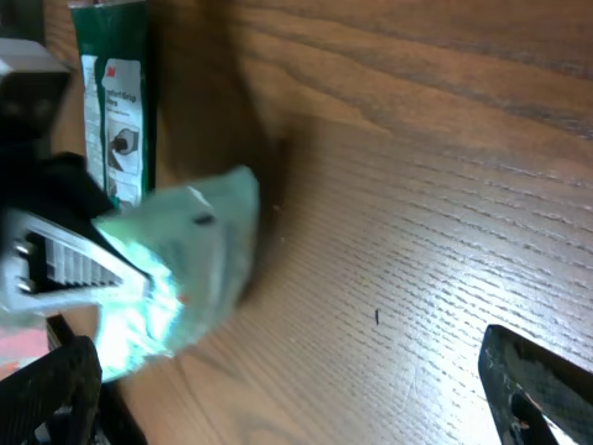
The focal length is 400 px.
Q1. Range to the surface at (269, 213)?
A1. Maybe 22.3 cm.

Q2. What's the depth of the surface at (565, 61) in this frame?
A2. Estimated at 12.1 cm.

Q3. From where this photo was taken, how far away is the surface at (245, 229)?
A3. It's about 20.7 cm away.

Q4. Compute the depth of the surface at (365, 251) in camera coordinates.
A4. About 18.2 cm.

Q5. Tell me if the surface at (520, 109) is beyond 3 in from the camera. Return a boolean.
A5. True

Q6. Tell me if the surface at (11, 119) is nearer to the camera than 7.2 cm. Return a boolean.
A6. False

